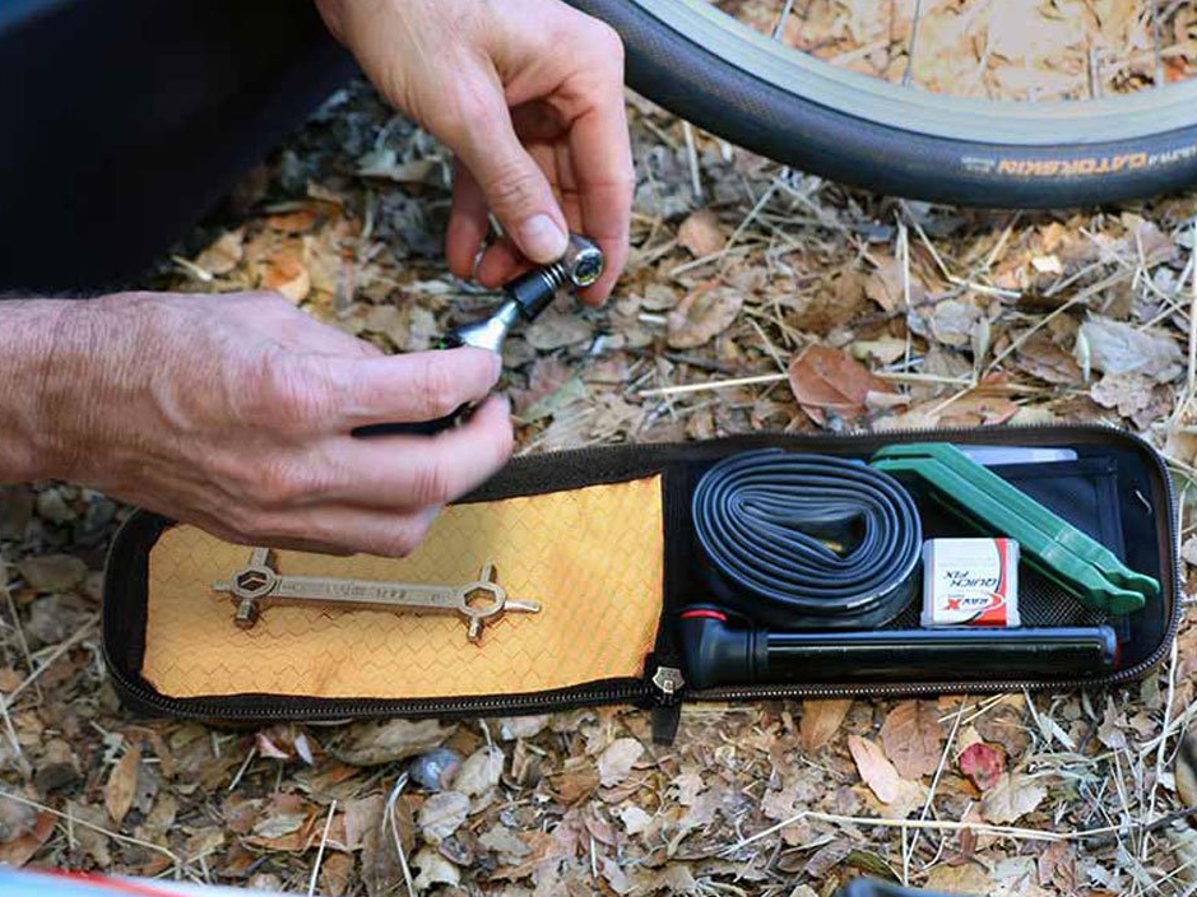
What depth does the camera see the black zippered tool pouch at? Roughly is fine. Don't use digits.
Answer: seventy-seven centimetres
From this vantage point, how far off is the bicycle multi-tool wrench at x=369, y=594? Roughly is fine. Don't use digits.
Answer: seventy-seven centimetres
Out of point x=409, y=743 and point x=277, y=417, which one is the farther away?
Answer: point x=409, y=743
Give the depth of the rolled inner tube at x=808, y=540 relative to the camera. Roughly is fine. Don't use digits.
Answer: seventy-five centimetres
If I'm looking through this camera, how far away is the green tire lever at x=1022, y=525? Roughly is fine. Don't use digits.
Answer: seventy-five centimetres
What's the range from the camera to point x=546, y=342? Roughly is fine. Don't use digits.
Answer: eighty-six centimetres
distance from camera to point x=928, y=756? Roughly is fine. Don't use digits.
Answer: seventy-six centimetres
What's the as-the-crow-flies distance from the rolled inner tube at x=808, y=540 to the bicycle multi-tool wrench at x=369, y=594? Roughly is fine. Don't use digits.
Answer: seventeen centimetres
